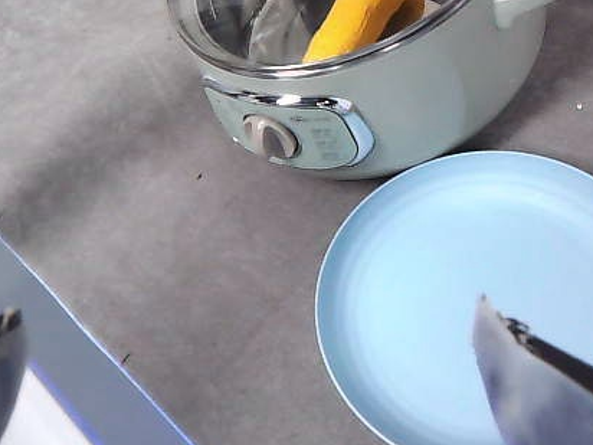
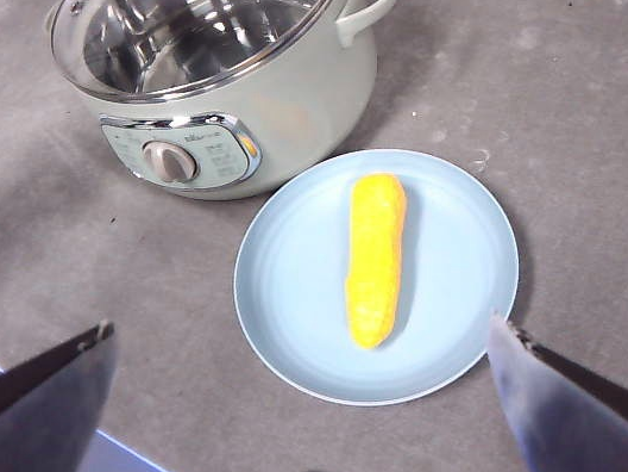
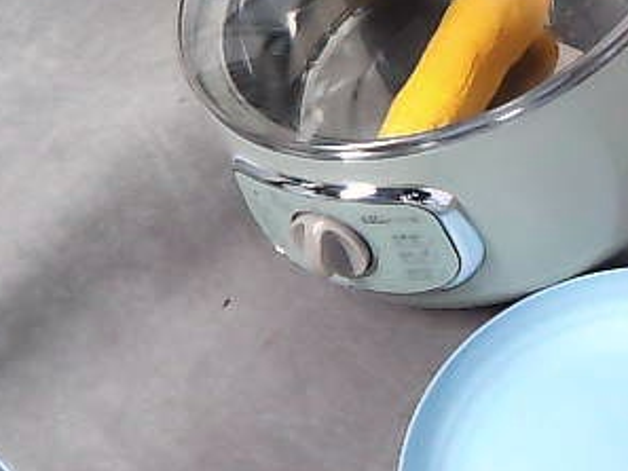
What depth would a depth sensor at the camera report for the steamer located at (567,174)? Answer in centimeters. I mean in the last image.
39.2 centimetres
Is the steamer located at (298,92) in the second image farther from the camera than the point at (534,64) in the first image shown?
no
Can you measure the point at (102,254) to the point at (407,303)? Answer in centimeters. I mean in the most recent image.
23.0 centimetres
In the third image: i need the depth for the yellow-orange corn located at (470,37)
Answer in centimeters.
46.6 centimetres
